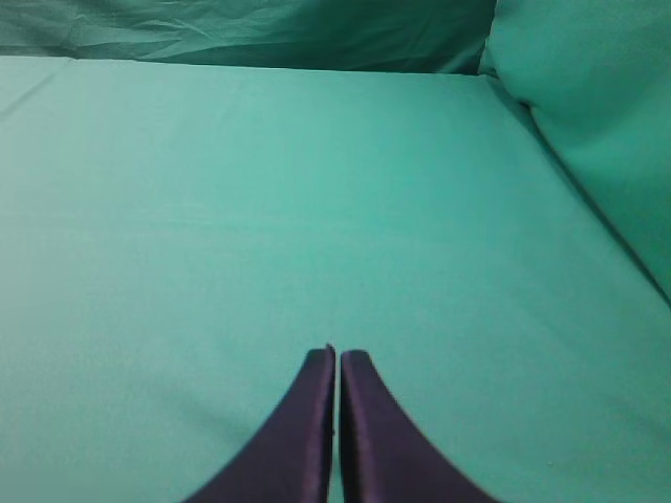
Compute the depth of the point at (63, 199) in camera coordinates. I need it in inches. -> 15.9 inches.
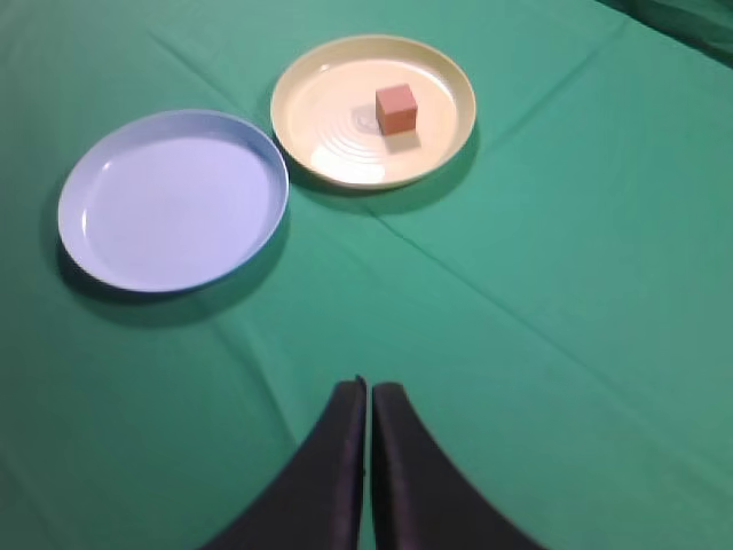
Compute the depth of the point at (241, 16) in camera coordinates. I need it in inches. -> 24.6 inches.
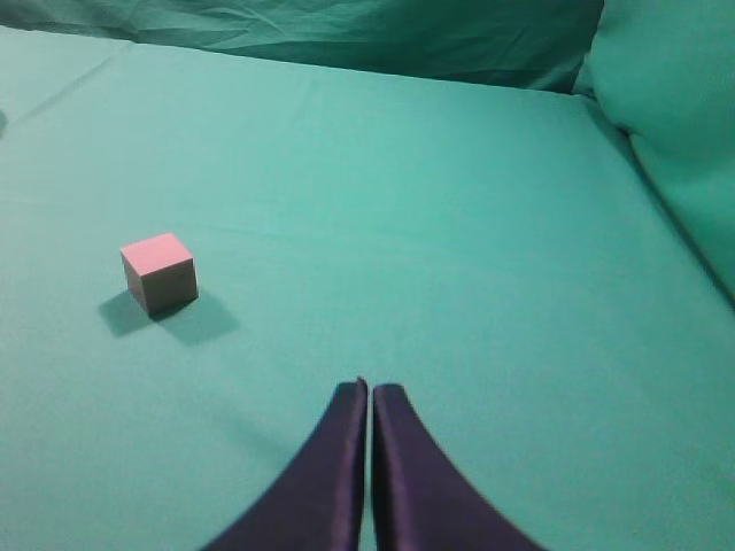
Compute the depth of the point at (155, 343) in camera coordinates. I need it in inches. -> 11.8 inches.
